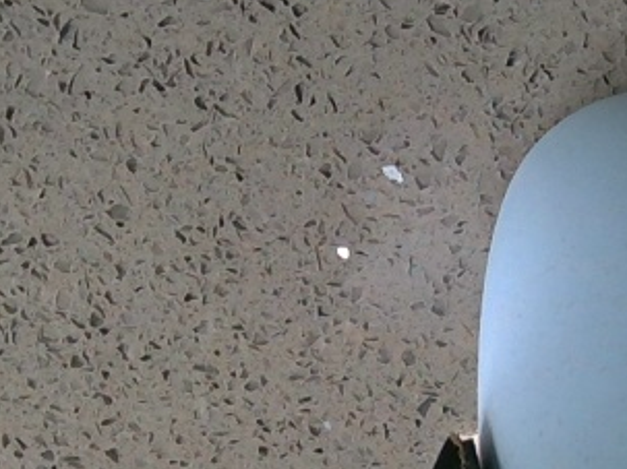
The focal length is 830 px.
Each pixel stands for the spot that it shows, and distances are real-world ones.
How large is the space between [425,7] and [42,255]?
85mm

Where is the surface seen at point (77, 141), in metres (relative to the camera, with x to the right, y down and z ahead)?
(-0.042, -0.017, 0.156)

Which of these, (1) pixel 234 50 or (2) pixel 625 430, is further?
(1) pixel 234 50

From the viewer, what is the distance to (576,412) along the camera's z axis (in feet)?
0.24

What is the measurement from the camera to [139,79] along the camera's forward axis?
155 mm

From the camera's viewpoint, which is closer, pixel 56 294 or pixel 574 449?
pixel 574 449

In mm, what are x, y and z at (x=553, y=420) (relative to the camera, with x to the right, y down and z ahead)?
(23, 18, 76)

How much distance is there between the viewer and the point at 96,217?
0.16m

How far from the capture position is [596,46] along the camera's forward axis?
0.16 meters

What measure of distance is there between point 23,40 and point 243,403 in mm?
79

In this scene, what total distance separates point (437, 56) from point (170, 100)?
50 mm

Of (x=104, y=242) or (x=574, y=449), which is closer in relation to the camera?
(x=574, y=449)

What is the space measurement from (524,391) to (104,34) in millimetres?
104

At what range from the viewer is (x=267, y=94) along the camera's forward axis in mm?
156

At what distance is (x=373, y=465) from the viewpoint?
173mm

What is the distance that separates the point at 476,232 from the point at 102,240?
0.236 ft

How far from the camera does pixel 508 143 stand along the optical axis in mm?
160

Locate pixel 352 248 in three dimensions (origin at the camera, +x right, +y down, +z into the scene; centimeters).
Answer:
(0.8, 0.3, 16.3)

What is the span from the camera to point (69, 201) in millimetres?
158

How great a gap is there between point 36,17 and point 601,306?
114 mm

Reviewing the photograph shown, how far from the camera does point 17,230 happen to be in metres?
0.16
